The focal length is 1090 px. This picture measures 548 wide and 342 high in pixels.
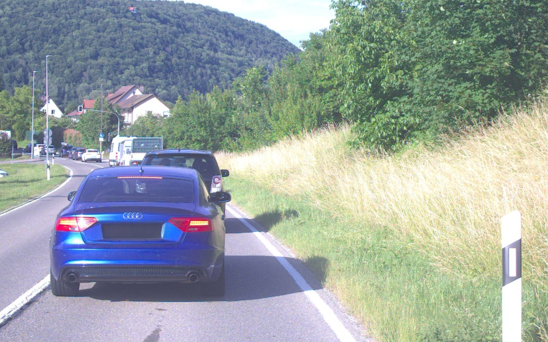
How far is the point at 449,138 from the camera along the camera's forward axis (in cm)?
2831

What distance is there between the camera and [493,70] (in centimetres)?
2735

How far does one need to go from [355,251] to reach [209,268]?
4590 mm

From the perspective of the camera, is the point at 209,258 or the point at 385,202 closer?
the point at 209,258

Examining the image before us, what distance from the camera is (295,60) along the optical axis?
2835 inches

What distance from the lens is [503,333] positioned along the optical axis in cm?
782

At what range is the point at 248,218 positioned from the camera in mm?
25428

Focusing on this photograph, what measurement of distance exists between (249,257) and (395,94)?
20154mm

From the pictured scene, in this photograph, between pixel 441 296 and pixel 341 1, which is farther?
pixel 341 1

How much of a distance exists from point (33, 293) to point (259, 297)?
95.2 inches

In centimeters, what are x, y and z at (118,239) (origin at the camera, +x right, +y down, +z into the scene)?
(-151, 66, 1055)

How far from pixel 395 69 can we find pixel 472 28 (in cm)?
630

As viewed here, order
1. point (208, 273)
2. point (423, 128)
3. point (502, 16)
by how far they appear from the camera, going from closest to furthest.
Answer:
point (208, 273) → point (502, 16) → point (423, 128)

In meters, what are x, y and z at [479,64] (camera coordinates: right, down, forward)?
(5.40, -2.80, 28.70)

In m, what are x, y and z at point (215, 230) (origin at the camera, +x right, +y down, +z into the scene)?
(-0.57, 0.58, 10.67)

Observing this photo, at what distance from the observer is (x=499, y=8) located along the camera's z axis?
25775mm

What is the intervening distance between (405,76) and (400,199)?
1315 cm

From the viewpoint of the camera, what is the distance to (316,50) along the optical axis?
6998cm

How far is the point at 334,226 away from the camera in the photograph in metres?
20.1

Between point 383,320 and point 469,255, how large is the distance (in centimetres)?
416

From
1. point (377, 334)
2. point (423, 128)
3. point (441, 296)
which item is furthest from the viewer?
point (423, 128)

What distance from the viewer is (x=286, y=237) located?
1978cm

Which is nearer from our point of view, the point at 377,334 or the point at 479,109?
the point at 377,334
